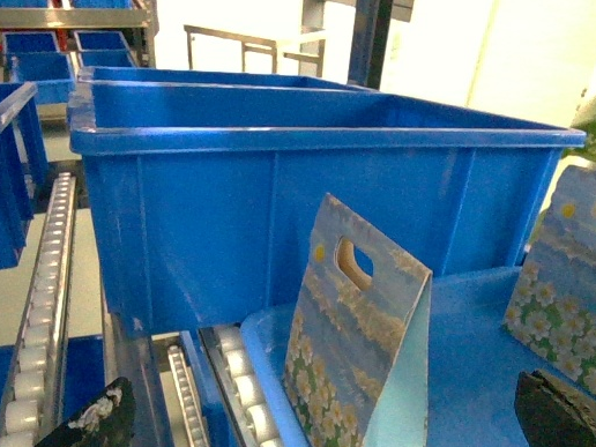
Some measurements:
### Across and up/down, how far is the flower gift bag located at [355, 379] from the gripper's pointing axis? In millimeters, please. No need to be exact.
26 millimetres to the right, 105 millimetres down.

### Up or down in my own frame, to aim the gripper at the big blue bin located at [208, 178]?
Down.

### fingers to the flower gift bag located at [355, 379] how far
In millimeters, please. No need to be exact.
Approx. 162 millimetres.

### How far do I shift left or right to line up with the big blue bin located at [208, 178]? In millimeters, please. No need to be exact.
68 millimetres to the left.

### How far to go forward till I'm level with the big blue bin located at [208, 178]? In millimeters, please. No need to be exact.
Approx. 260 millimetres.

